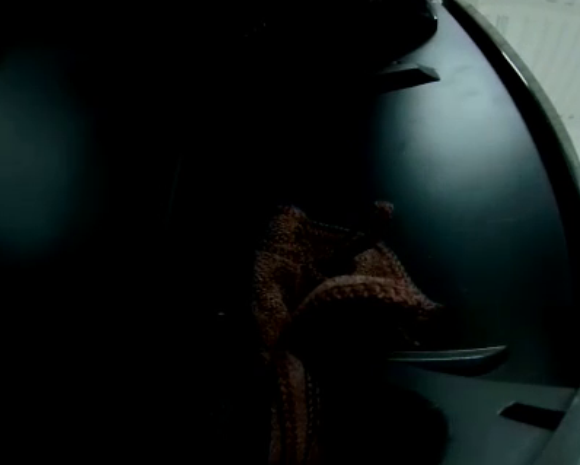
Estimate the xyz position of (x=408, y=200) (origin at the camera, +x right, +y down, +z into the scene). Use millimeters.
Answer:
(80, -22, 135)

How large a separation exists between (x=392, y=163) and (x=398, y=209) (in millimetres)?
34

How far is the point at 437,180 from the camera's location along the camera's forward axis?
4.97 inches

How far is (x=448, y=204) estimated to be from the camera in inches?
4.75

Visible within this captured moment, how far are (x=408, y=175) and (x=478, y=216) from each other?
0.05 meters

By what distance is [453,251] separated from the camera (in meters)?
0.12

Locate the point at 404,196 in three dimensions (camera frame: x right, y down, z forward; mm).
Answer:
(77, -25, 137)

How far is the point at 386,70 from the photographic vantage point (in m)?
0.14

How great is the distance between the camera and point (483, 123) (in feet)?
0.36

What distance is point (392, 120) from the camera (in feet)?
0.48

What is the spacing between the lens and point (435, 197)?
0.413 feet

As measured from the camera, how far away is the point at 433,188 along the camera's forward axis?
0.417 ft

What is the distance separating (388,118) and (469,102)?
6.3cm

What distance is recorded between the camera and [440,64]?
0.428 ft

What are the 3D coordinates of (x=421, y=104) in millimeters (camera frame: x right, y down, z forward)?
(98, -97, 136)
